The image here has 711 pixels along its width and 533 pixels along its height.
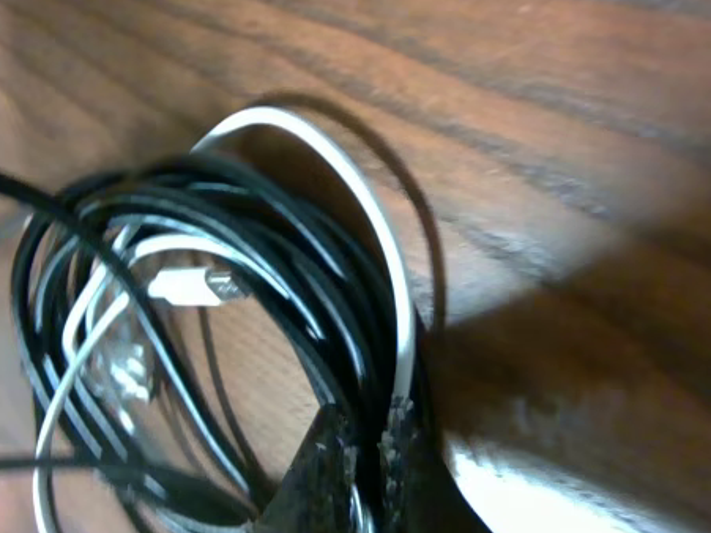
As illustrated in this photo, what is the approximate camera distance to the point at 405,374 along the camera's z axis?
95mm

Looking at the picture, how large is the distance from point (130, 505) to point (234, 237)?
0.508ft

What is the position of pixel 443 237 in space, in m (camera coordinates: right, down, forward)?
(0.016, -0.005, 0.091)

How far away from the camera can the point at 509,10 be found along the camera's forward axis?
76mm

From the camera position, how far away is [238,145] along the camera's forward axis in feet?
0.387

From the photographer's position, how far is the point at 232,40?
0.113m

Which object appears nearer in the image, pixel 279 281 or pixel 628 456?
pixel 628 456

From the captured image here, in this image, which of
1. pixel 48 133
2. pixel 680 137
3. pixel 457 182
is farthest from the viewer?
pixel 48 133

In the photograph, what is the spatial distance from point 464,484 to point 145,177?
0.329ft

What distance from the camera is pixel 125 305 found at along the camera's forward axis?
0.148m

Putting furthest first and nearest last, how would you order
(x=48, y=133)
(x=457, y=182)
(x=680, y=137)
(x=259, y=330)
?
(x=48, y=133)
(x=259, y=330)
(x=457, y=182)
(x=680, y=137)

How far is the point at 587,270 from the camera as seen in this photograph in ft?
0.253

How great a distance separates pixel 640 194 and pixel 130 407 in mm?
166

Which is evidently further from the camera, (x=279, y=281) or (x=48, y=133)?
(x=48, y=133)

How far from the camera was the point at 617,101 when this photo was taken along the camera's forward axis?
2.75 inches

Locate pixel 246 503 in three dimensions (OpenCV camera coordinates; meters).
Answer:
(-0.031, 0.068, 0.145)

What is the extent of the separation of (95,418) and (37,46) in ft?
0.417

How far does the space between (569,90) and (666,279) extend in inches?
1.18

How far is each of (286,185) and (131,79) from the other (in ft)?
0.211

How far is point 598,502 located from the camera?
0.084 m

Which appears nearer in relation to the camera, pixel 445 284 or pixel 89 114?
pixel 445 284

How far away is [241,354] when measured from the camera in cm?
13.4

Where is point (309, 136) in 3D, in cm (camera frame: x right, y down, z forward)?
(-0.9, -2.6, 10.2)
